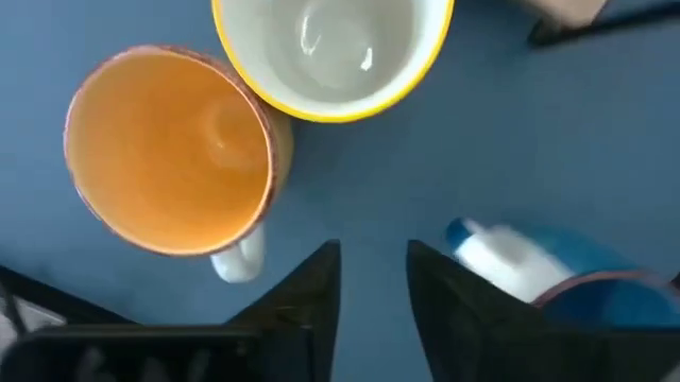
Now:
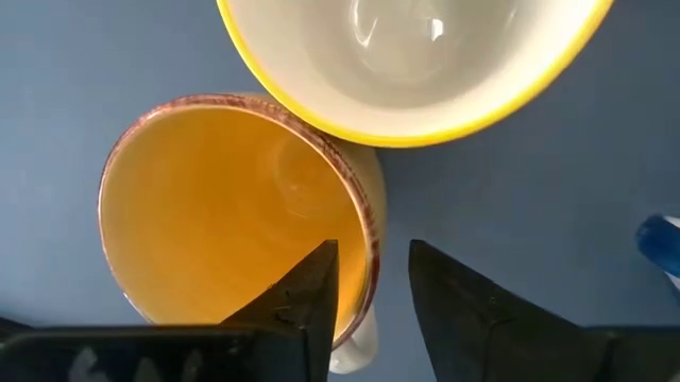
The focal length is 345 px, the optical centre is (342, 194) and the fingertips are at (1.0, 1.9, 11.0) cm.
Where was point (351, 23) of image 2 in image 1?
[299, 33]
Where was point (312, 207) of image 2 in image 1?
[234, 159]
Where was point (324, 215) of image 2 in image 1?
[241, 168]
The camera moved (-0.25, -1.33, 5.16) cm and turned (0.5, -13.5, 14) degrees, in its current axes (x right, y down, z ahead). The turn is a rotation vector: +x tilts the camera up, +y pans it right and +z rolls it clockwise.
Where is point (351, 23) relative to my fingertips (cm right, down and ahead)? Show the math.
In image 1: (299, 33)
Lens distortion: small
Corrected for the turn = (299, 33) rotated by (-0.5, 13.5, -14) degrees = (343, 44)
Disparity in y = 44 - 23 = 21 px
Pixels from centre = 44 - 194 = -150 px
Depth = (focal length * move down - pixels from centre * move ahead) / disparity = (345 * (-1.33) - (-150) * 5.16) / 21 = (-458.85 - (-774)) / 21 = 315.15 / 21 = 15.0 cm
Right of the camera = (x - centre x) * depth / focal length = (351 - 342) * 15.0 / 345 = 0.4 cm
Down from the camera = (y - centre y) * depth / focal length = (23 - 194) * 15.0 / 345 = -7.4 cm
Offset = (right, down, depth) - fingertips = (0.4, -7.4, 15.0) - (1.0, 1.9, 11.0) = (-0.6, -9.3, 4.0) cm
Is that point where the fingertips would close? no
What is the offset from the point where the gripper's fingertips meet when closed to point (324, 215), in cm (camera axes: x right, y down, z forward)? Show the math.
In image 1: (241, 168)
Lens distortion: small
Corrected for the turn = (241, 168) rotated by (-0.5, 13.5, -14) degrees = (322, 187)
Disparity in y = 187 - 215 = -28 px
Pixels from centre = 187 - 194 = -7 px
Depth = (focal length * move down - pixels from centre * move ahead) / disparity = (345 * (-1.33) - (-7) * 5.16) / (-28) = (-458.85 - (-36.12)) / (-28) = -422.73 / (-28) = 15.1 cm
Right of the camera = (x - centre x) * depth / focal length = (324 - 342) * 15.1 / 345 = -0.8 cm
Down from the camera = (y - centre y) * depth / focal length = (215 - 194) * 15.1 / 345 = 0.9 cm
Offset = (right, down, depth) - fingertips = (-0.8, 0.9, 15.1) - (1.0, 1.9, 11.0) = (-1.8, -1.0, 4.1) cm
Is that point where the fingertips would close? no
